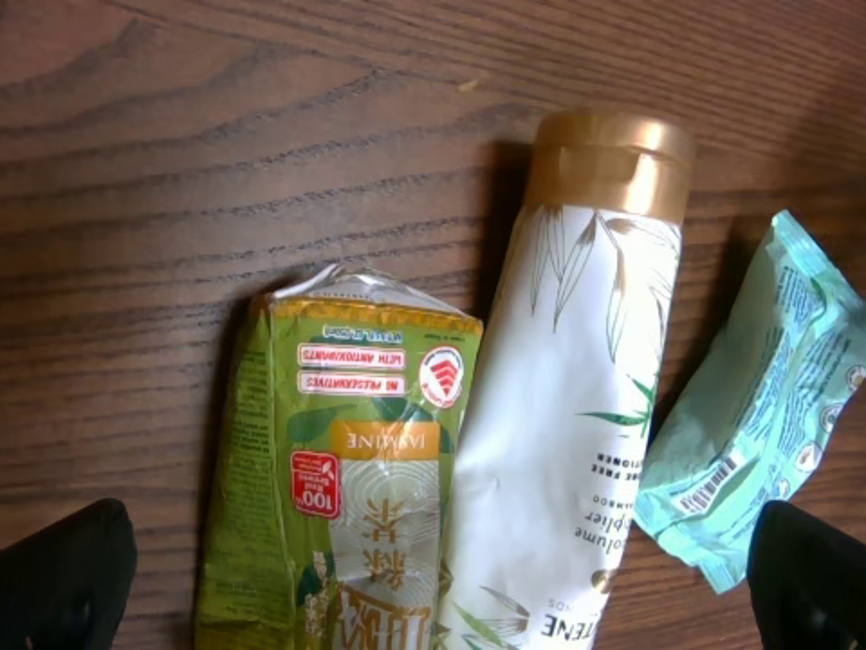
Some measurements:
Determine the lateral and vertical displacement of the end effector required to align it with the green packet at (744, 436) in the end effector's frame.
113 millimetres to the right and 55 millimetres down
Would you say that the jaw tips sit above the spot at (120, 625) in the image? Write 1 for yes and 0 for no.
1
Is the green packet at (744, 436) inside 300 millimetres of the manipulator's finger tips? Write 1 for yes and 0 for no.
1
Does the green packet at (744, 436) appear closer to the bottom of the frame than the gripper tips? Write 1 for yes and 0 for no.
0
